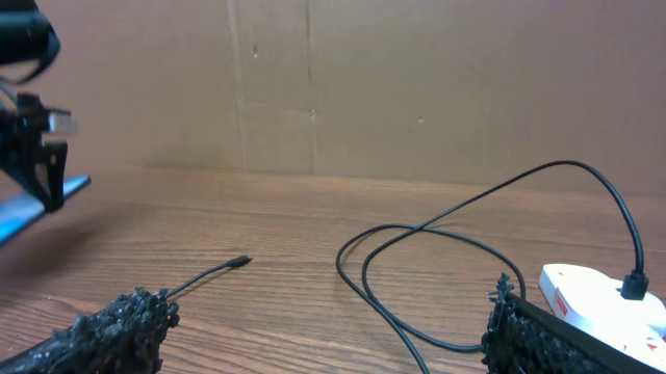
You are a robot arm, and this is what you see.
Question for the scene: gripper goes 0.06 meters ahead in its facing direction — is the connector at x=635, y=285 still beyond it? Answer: Yes
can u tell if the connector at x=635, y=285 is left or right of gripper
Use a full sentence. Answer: Horizontally, the connector at x=635, y=285 is offset from the gripper to the right.
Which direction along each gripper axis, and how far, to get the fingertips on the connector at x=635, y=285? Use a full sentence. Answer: Go 0.236 meters to the right, 0.108 meters down and 0.134 meters forward.
